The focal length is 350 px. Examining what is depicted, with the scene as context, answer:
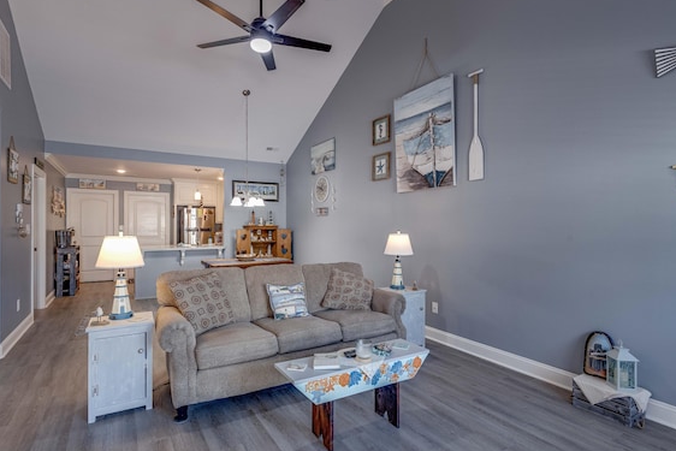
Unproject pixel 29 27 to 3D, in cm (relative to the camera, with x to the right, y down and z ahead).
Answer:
(-354, -227, 393)

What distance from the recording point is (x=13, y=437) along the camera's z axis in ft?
6.88

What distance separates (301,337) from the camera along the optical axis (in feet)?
9.17

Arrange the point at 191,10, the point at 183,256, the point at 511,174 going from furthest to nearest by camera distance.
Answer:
1. the point at 183,256
2. the point at 191,10
3. the point at 511,174

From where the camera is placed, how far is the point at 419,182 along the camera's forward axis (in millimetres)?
4297

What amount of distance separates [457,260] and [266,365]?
7.59 ft

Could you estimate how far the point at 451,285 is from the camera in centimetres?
393

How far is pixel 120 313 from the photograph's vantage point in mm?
2516

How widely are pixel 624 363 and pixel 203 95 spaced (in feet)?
19.3

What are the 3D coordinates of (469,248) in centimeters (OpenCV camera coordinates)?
(137, 24, 374)

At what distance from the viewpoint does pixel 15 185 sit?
390 cm

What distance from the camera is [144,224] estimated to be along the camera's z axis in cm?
874

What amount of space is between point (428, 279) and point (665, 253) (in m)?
2.13

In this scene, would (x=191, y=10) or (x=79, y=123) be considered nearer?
(x=191, y=10)

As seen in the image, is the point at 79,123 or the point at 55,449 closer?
the point at 55,449

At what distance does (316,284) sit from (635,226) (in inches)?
102

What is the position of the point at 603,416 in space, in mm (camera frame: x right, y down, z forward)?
(1848, 1337, 2522)

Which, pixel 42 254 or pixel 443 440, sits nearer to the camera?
pixel 443 440

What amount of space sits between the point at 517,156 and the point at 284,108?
4142 mm

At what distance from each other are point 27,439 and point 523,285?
3.85 meters

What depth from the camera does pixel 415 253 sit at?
14.4ft

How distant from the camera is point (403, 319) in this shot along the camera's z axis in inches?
143

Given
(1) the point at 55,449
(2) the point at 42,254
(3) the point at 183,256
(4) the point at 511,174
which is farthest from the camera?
(3) the point at 183,256
